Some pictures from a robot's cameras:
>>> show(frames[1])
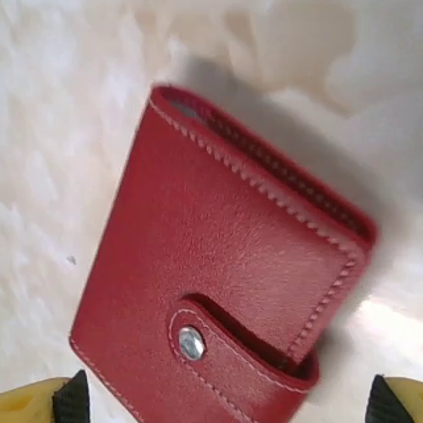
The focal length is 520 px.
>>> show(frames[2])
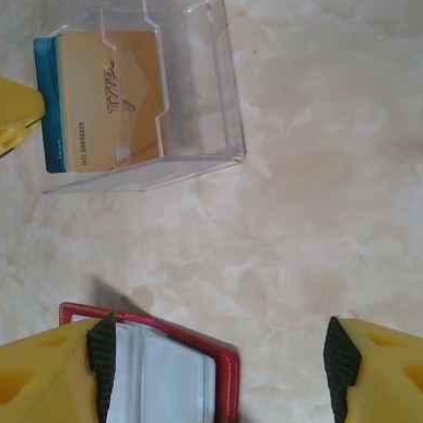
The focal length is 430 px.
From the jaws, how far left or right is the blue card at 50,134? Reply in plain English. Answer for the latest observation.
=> Centering the tool tip on the blue card at 50,134 calls for a sideways translation of 97 millimeters to the left.
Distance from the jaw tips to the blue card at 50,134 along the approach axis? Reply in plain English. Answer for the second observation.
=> The fingertips would draw level with the blue card at 50,134 after a forward move of 170 millimeters.
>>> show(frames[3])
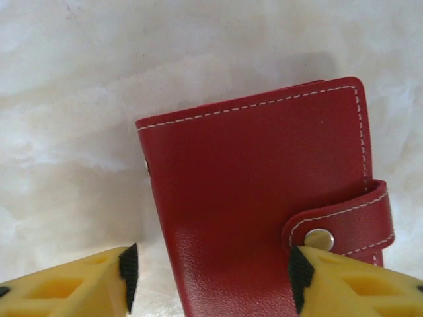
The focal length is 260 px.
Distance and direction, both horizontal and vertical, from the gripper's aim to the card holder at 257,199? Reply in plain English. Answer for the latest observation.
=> The planar move that aligns the end effector with the card holder at 257,199 is 15 millimeters to the right and 22 millimeters up.
